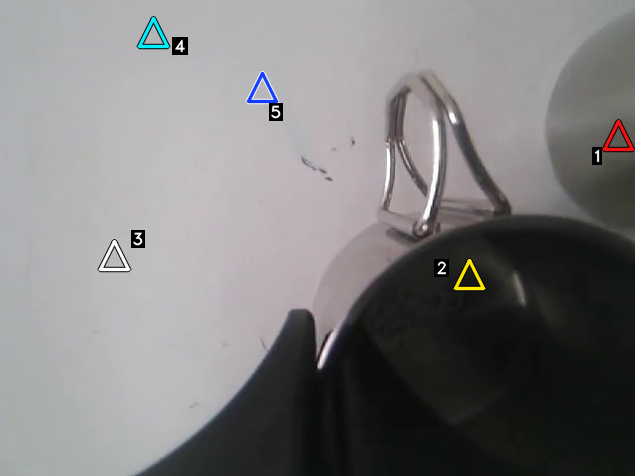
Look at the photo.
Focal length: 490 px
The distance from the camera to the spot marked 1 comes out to 18.4cm.
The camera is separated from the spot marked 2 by 14.4cm.
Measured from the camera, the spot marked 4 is 18.0cm away.
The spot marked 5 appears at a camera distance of 18.1cm.
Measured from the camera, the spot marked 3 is 18.3cm away.
